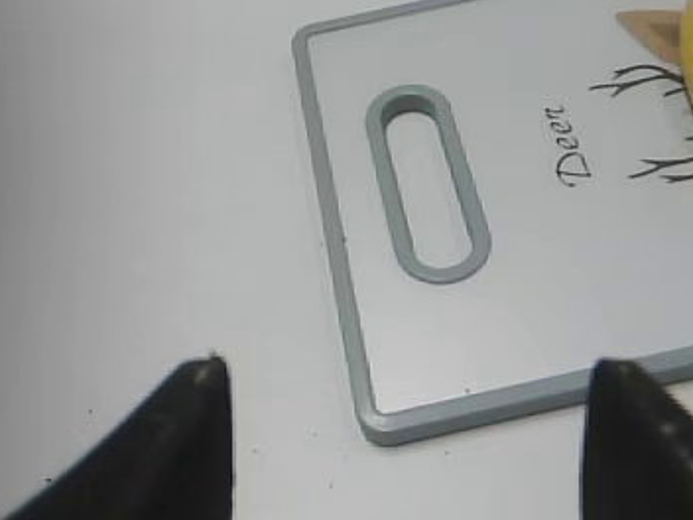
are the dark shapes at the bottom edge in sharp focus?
no, they're blurry while the middle of the photo is clearer.
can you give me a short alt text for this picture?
a gripper's view of a white board with a grey rim and a handle slot, resting on a pale surface.
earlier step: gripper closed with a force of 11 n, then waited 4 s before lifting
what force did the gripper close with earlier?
it closed with a force of 11 n.
left or right of the gripper, the board at x=540, y=325? Answer in JSON.
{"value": "right"}
how much further forward from the gripper tips to the board at x=540, y=325
Measure in cm. Answer in JSON.
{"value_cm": 22.0}
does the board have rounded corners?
yes, it does
